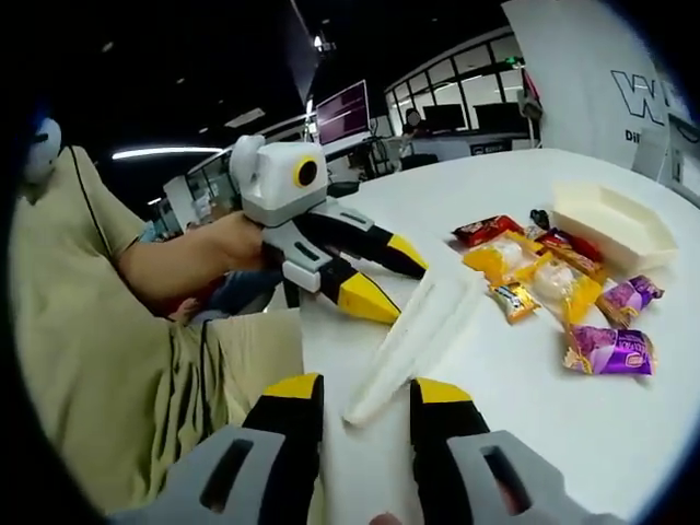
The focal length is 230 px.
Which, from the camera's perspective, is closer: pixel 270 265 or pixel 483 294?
pixel 483 294

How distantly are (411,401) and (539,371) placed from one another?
82 mm

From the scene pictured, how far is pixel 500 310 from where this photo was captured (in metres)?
0.15

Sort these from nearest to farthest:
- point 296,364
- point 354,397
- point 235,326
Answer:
point 354,397
point 296,364
point 235,326

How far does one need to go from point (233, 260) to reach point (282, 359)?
6.14 inches

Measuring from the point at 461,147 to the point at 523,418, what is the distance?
2.45 meters

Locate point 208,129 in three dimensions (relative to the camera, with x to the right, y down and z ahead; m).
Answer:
(-3.208, -3.017, 3.232)

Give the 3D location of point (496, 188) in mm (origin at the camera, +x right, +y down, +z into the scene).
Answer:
(251, -165, 365)

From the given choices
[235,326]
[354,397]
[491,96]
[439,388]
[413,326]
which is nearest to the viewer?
[439,388]

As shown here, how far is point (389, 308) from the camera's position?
164 mm

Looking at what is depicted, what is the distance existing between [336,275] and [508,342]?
5.15 inches

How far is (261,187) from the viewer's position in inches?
6.57

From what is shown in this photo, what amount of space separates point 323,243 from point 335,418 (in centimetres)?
16.5

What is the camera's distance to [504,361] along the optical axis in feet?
0.38

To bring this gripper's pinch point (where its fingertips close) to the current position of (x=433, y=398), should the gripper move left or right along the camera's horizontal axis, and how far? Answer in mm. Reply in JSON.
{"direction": "right", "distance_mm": 18}

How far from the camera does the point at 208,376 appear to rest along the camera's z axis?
0.21 meters

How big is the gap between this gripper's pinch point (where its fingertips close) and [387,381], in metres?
0.01

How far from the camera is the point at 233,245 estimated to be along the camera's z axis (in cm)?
20.8

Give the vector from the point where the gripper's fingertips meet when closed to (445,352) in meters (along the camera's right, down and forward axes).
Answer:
(0.042, -0.005, 0.011)

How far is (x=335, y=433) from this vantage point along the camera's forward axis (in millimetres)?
111

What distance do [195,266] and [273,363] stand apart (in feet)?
0.55

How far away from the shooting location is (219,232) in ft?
0.69

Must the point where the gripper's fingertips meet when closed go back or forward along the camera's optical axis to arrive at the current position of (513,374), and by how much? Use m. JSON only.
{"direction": "back", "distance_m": 0.021}

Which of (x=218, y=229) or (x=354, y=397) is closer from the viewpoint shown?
(x=354, y=397)

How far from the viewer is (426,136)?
247.5 centimetres

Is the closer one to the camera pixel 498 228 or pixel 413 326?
pixel 413 326

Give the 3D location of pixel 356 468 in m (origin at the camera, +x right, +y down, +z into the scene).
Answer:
(-0.004, 0.101, 0.090)
